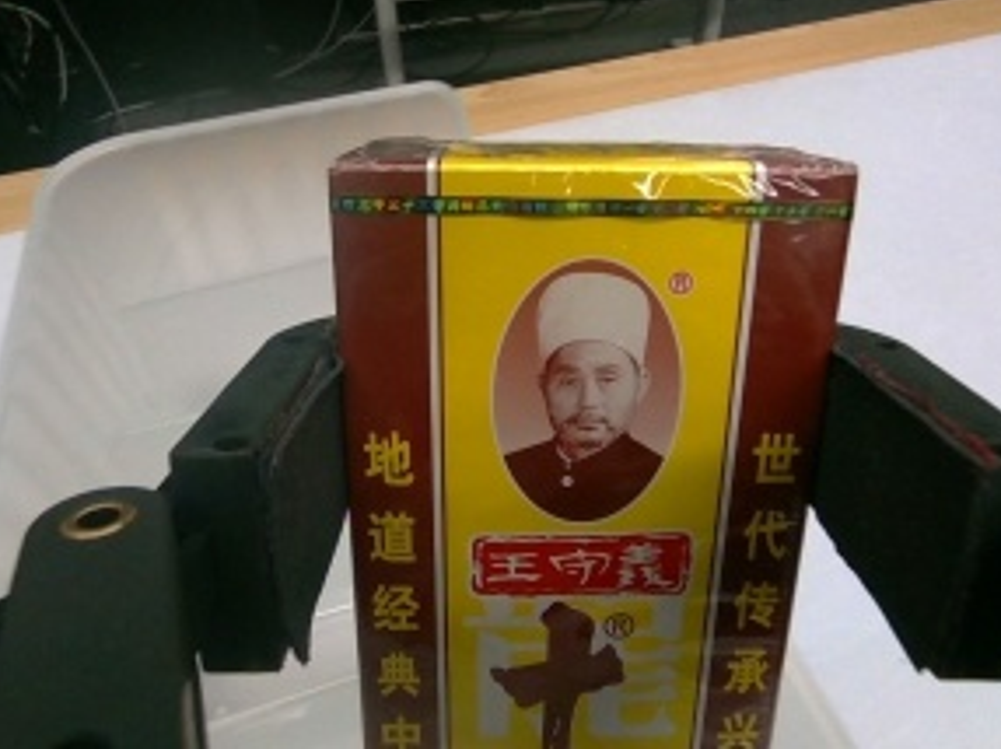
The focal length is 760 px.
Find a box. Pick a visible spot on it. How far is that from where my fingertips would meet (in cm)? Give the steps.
Where the fingertips would meet: at (569, 379), depth: about 11.4 cm
Box: at (589, 285), depth: about 8.1 cm
Ahead = object depth - fingertip depth = 8.1 - 11.4 = -3.3 cm
Right of the fingertips: about -0.1 cm
Down from the fingertips: about -1.2 cm
Distance = sqrt(ahead^2 + right^2 + down^2) = sqrt((-3.3)^2 + (-0.1)^2 + (-1.2)^2) = 3.5 cm
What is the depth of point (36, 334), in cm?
17.5
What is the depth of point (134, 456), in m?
0.186
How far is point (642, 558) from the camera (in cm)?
9.0
